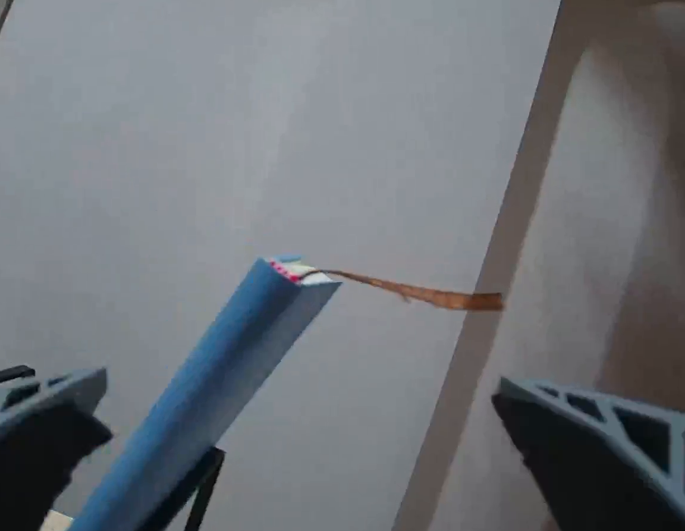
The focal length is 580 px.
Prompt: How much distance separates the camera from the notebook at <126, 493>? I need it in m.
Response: About 0.151 m.

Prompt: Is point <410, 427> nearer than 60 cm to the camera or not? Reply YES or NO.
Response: NO

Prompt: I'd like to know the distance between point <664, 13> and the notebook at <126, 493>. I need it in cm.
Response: About 183.2 cm apart.

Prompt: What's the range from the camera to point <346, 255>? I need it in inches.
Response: I'd say 49.0 in.

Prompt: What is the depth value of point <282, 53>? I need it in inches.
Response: It's about 54.5 in away.

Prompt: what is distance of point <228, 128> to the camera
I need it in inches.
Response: Looks like 54.2 in.

